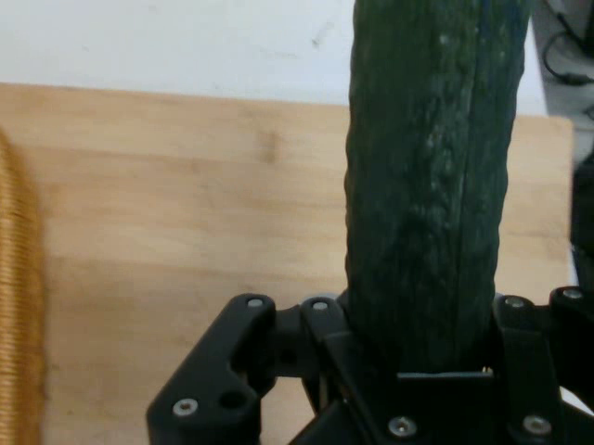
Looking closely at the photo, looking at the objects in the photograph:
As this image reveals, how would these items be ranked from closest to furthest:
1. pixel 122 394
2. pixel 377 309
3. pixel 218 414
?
pixel 218 414 → pixel 377 309 → pixel 122 394

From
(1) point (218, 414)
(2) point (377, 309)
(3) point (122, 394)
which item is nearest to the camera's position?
(1) point (218, 414)

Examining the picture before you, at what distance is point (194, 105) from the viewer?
0.371 meters

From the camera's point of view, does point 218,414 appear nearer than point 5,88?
Yes

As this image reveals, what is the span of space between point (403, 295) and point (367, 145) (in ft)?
0.112

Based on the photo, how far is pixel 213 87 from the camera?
37.9 centimetres

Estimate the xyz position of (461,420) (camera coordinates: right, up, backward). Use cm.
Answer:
(3.0, -3.7, -10.5)

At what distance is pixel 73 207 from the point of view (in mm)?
358

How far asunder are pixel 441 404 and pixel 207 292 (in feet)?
0.820

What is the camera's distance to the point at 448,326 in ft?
0.408

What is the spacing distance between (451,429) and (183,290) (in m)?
0.262

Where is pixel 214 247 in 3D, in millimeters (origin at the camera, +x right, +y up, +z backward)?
(-52, -16, -352)

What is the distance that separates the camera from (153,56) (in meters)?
0.386

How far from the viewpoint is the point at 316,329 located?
13.6cm

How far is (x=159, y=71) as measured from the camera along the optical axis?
0.383 meters

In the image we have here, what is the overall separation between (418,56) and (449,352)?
2.53 inches

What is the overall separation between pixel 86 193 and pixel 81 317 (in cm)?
7.9

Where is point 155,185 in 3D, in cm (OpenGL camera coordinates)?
(-9.1, 2.3, -35.9)

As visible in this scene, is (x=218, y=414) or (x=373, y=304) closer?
(x=218, y=414)

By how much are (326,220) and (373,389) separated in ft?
0.808

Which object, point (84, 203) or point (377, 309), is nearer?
point (377, 309)

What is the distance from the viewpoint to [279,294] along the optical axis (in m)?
0.341

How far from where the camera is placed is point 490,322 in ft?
0.448
